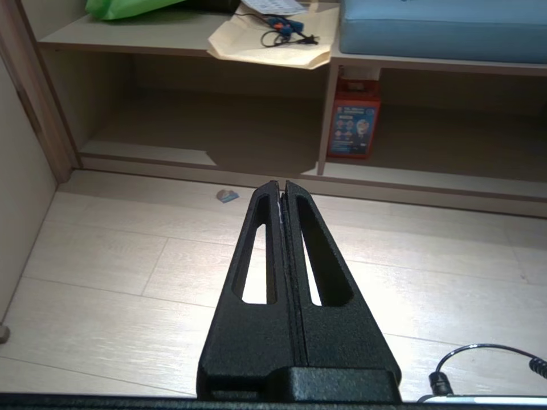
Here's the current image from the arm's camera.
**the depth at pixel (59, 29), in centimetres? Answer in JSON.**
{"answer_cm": 100.9}

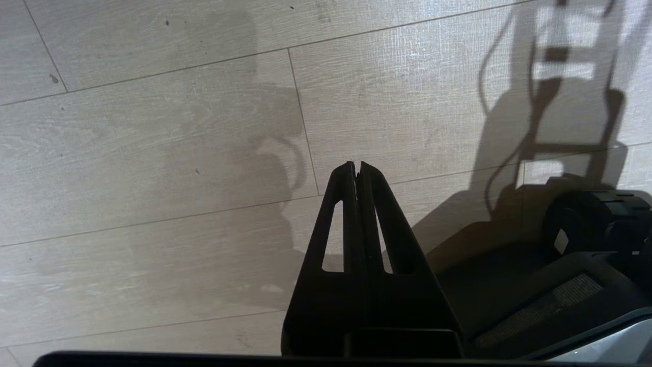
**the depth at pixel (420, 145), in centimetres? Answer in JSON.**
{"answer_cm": 44.3}

